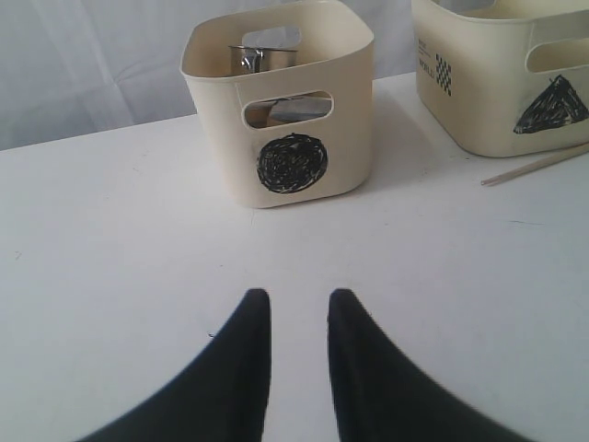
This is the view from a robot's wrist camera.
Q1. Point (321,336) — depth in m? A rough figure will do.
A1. approx. 0.33m

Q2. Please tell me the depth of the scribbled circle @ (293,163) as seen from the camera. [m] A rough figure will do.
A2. approx. 0.44m

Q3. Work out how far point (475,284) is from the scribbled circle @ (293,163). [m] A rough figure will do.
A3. approx. 0.19m

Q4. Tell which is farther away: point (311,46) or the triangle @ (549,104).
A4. point (311,46)

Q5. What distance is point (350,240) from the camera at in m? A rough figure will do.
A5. approx. 0.42m

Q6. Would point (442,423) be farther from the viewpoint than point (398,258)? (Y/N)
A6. N

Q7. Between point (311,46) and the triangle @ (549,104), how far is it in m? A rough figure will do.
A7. approx. 0.30m

